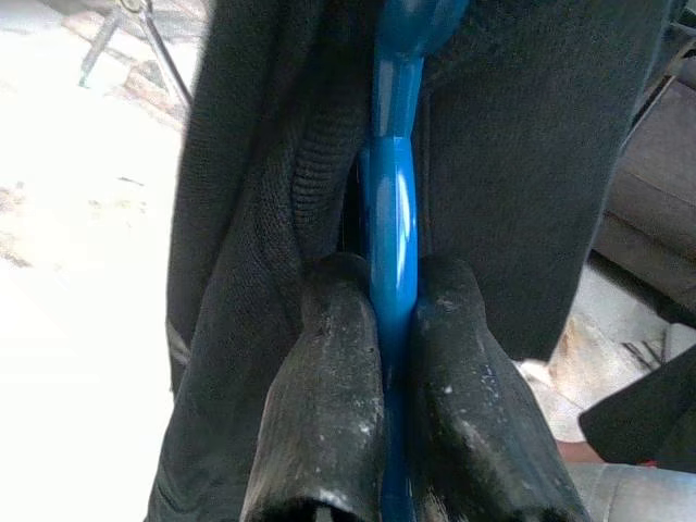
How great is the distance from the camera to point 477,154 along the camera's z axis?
0.11 meters

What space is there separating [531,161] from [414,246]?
54 millimetres

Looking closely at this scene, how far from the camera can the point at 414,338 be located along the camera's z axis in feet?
0.24

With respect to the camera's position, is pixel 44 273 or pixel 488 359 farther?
pixel 44 273

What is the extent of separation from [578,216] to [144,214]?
0.95m

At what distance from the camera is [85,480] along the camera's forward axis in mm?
652

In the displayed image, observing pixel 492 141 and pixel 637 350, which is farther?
pixel 637 350

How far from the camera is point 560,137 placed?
4.31 inches

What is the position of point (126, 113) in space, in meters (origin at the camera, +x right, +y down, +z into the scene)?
(-0.544, -0.367, 1.062)

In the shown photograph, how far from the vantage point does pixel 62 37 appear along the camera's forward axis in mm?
1149

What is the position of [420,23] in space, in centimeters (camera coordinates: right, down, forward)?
(1.1, -3.7, 6.6)

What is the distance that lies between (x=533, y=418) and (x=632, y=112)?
9.3cm

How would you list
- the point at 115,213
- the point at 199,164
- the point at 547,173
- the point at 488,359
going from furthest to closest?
the point at 115,213 → the point at 547,173 → the point at 199,164 → the point at 488,359

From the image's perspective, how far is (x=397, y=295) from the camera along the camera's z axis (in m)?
0.08

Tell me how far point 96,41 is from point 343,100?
115.1 centimetres

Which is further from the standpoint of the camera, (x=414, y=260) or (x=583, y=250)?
(x=583, y=250)

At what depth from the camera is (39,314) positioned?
769 millimetres

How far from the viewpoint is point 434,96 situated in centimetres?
9.4

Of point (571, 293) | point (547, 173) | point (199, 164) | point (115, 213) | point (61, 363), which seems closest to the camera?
point (199, 164)

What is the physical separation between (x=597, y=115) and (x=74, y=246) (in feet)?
3.15

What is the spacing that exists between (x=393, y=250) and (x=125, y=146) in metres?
1.10

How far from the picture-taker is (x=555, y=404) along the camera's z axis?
0.94 m

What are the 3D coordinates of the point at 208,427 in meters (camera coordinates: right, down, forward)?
(-0.044, 0.052, 0.137)
